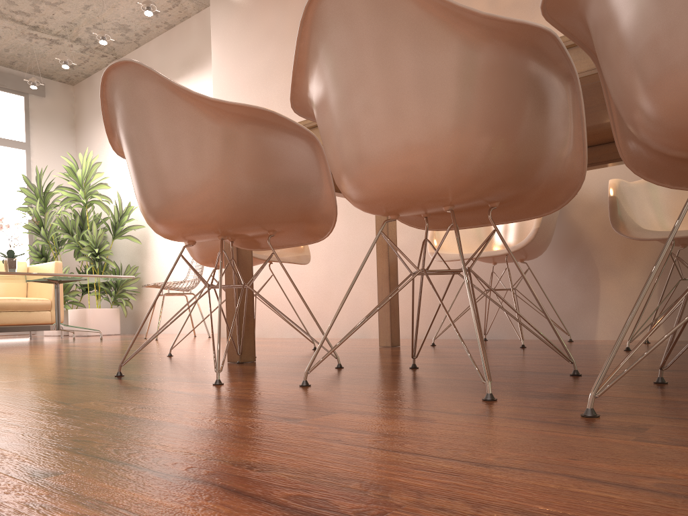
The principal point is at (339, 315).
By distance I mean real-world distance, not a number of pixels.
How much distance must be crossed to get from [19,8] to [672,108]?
277 inches

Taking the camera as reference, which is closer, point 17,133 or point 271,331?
point 271,331

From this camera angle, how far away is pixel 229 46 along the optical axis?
4.85m

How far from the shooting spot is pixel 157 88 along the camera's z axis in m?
1.55

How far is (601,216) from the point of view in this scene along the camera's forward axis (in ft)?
9.81

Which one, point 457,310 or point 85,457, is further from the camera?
point 457,310

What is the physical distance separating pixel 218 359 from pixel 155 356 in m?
1.32

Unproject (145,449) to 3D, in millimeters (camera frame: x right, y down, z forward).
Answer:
(-258, 178, 786)

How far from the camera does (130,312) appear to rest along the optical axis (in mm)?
7303

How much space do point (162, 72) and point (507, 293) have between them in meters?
5.21

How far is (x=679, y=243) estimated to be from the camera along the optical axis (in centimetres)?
239

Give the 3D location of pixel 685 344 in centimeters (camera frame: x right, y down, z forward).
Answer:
(146, 12, 251)

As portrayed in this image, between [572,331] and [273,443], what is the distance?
2.64 metres

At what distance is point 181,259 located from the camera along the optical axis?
657cm

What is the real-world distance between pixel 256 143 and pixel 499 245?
75.2 inches

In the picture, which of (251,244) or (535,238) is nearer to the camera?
(251,244)

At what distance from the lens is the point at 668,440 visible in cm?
75

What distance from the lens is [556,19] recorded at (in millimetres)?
1097

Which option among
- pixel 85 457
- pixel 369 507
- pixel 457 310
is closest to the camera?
pixel 369 507

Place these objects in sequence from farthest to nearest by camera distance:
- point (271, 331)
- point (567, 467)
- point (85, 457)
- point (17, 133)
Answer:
point (17, 133)
point (271, 331)
point (85, 457)
point (567, 467)

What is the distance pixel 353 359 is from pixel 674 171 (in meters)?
1.25

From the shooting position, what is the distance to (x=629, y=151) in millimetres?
1267

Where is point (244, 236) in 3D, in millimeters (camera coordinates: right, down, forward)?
(-298, -248, 1868)
